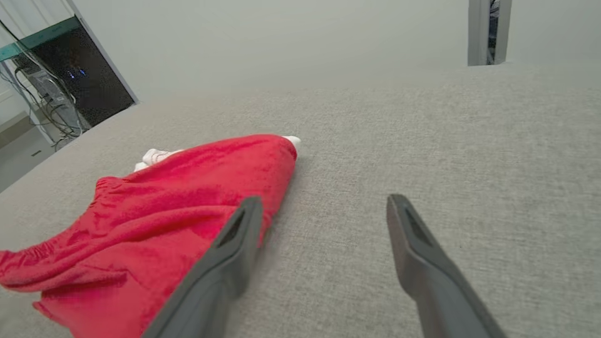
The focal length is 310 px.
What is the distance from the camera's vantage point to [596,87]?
0.223 m

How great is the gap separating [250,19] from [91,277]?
0.659 m

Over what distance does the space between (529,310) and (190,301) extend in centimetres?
13.4

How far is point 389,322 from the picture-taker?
0.135m

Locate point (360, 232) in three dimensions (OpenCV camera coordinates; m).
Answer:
(0.035, 0.037, 0.177)

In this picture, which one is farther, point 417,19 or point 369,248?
point 417,19

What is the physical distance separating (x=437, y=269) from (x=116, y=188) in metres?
0.215

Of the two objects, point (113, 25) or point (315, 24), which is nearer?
point (315, 24)

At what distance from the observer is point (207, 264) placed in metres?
0.079

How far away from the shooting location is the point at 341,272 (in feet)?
0.528

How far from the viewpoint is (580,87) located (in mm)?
230

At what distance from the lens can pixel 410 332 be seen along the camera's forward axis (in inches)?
5.08

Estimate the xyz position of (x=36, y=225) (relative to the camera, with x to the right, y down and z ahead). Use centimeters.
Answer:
(-26.9, 5.8, 32.2)

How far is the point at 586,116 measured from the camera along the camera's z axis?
197 mm

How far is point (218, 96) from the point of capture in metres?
0.470

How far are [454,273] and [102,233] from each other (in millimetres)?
192

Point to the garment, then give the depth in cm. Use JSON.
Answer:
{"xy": [164, 221], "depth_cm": 17.4}

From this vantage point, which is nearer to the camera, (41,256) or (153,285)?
(153,285)
